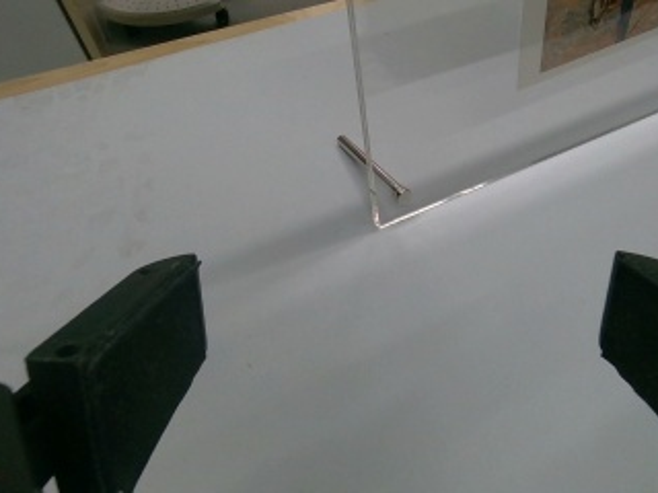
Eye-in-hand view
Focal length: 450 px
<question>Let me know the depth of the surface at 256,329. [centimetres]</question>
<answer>It's about 18.9 centimetres away.</answer>
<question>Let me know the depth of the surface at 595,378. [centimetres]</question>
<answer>It's about 16.2 centimetres away.</answer>
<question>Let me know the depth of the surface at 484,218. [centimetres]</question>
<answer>It's about 21.8 centimetres away.</answer>
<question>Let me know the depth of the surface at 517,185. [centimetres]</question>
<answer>It's about 23.1 centimetres away.</answer>
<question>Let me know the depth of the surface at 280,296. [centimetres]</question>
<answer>It's about 19.9 centimetres away.</answer>
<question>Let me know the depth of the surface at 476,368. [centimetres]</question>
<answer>It's about 17.0 centimetres away.</answer>
